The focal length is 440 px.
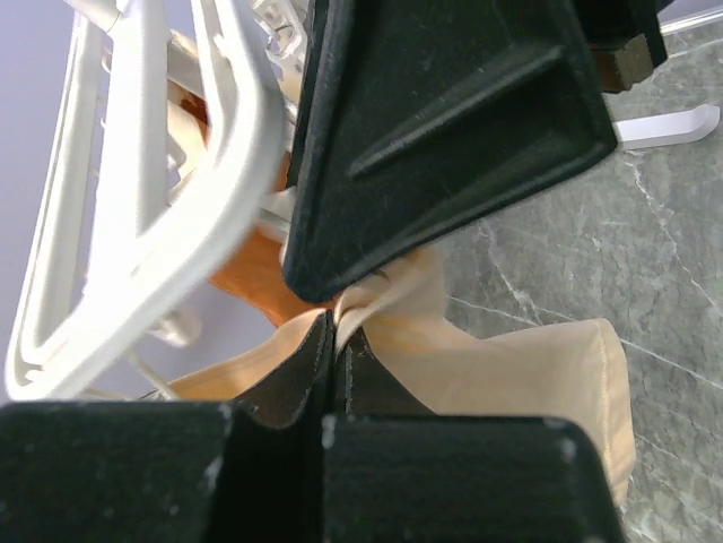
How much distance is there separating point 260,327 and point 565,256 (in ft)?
1.276

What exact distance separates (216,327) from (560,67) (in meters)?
0.504

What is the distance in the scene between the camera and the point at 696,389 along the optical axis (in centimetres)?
39.4

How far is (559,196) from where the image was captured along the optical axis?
55.4cm

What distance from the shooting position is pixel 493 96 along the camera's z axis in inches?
3.36

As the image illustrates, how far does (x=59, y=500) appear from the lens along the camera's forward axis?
1.18 inches

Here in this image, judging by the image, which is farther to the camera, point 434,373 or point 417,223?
point 434,373

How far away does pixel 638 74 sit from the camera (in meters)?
0.093

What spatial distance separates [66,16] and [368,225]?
0.478 meters

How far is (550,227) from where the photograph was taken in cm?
54.3

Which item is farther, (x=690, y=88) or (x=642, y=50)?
(x=690, y=88)

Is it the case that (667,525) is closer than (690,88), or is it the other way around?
(667,525)

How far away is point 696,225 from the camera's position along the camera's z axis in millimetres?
449

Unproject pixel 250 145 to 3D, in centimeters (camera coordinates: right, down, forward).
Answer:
(-2.6, -3.1, 10.6)

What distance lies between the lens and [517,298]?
53.1cm

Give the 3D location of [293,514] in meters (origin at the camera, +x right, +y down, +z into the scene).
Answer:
(-0.010, 0.034, 0.063)

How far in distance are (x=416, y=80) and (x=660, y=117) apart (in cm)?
55.0

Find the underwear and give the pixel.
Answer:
(508, 362)
